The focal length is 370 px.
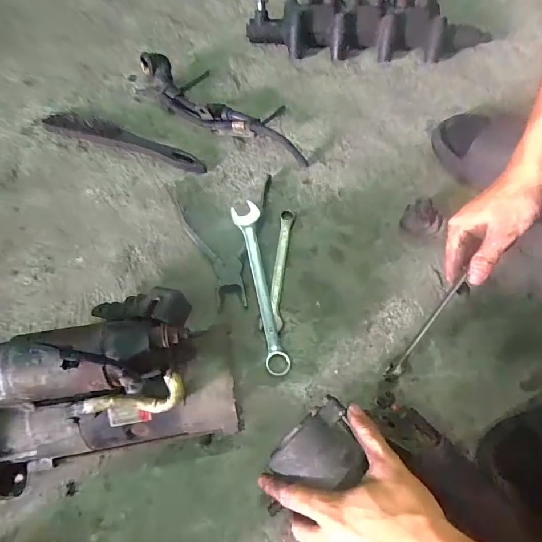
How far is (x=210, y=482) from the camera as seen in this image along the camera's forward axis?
1.264 ft

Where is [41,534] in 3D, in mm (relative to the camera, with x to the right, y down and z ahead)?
(-225, 259, 359)

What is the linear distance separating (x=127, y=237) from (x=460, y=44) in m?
0.639

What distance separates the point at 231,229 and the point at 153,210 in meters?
0.113

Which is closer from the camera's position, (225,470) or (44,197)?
(225,470)

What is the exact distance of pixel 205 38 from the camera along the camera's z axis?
0.620m

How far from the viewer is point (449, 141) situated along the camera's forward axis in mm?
520

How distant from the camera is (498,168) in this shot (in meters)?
0.513

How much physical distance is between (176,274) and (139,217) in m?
0.104

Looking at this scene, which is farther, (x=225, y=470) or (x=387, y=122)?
(x=387, y=122)

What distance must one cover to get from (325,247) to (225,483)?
30.0cm

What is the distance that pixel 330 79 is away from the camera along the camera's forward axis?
1.976ft

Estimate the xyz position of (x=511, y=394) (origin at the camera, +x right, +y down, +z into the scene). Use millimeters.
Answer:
(275, 141, 419)

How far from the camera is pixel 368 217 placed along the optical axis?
0.510 meters

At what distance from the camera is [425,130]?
569 mm

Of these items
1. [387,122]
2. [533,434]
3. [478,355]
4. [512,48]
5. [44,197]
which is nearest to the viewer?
[533,434]

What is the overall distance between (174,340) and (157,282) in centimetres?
17.2

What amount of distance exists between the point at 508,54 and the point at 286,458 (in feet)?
2.475

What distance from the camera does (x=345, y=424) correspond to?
327 millimetres

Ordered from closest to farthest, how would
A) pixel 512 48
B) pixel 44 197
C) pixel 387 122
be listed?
pixel 44 197, pixel 387 122, pixel 512 48

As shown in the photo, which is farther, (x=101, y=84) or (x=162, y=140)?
(x=101, y=84)

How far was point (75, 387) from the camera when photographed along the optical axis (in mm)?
296

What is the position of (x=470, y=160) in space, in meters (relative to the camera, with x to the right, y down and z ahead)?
(0.281, -0.155, 0.516)
